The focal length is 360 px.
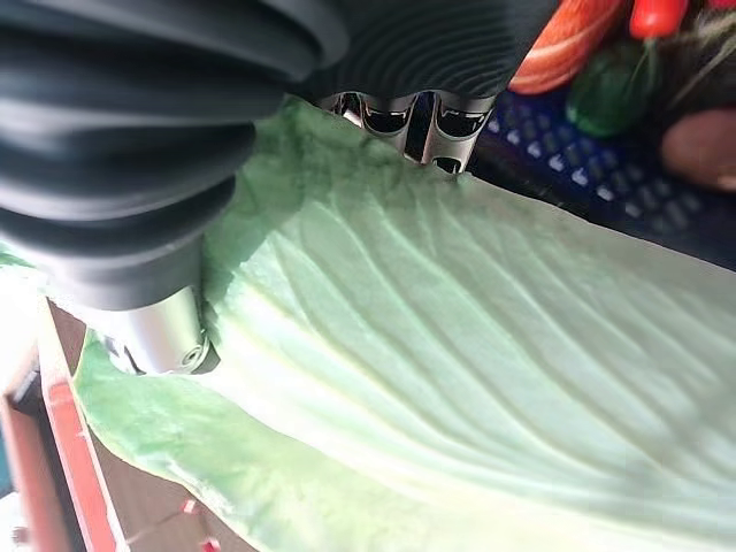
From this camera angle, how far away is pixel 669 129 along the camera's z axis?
0.381 meters

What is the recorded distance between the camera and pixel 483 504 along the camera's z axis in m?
0.087

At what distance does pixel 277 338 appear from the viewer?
0.081m

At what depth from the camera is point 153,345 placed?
0.072 meters

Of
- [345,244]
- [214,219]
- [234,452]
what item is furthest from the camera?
[234,452]

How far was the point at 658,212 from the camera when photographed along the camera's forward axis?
377mm

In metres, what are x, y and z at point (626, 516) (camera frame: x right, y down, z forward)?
(0.059, 0.048, 0.078)

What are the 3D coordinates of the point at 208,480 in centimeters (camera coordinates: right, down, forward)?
(-4.0, 5.4, 10.5)

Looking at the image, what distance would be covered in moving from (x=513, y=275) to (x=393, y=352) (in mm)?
32

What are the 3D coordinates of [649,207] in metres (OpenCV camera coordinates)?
(0.312, -0.088, 0.381)

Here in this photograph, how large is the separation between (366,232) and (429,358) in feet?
0.103

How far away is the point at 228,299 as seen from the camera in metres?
0.082

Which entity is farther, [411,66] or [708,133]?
[708,133]

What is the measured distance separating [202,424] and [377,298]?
0.068 m

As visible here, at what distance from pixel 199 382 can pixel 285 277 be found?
0.131 feet

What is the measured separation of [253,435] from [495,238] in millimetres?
86

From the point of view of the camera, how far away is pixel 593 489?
0.077m

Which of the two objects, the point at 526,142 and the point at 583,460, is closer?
the point at 583,460

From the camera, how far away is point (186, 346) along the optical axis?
0.255 feet

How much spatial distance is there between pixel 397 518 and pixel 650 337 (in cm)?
7.9

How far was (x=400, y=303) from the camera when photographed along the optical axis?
80 millimetres

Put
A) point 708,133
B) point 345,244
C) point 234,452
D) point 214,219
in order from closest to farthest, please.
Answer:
point 214,219, point 345,244, point 234,452, point 708,133
